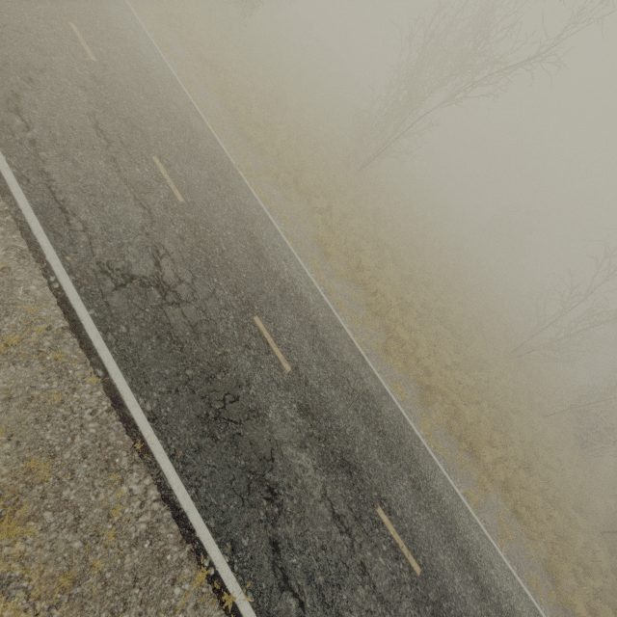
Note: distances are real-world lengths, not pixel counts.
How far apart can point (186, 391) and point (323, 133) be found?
21.9 metres

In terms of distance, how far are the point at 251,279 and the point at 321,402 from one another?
13.5ft

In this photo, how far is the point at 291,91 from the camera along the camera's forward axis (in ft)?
72.7

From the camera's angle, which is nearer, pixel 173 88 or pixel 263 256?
pixel 263 256

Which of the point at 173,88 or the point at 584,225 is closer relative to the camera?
the point at 173,88

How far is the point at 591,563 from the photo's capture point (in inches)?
520

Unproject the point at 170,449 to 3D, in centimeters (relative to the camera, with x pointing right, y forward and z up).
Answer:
(-254, 567, -260)

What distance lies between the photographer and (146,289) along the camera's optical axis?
6.96 metres

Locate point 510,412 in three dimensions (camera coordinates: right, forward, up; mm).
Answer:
(11733, 17922, -6021)

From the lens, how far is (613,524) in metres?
18.2

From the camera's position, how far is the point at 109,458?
5.18m

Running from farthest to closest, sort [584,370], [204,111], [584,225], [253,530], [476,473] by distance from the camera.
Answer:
1. [584,225]
2. [584,370]
3. [204,111]
4. [476,473]
5. [253,530]

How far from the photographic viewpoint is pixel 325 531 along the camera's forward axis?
6629 millimetres

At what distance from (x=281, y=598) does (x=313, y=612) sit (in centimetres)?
77

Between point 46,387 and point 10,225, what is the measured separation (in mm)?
3427

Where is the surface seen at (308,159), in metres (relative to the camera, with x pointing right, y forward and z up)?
(0.03, 17.78, 8.59)

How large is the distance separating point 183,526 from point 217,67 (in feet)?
65.0

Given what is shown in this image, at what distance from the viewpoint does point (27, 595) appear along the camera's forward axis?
396 centimetres

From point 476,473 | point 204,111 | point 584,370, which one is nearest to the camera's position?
point 476,473

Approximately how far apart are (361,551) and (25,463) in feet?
21.8

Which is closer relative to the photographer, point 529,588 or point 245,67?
point 529,588

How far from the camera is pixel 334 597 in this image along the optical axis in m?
6.07

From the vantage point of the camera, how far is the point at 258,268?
9.75 m
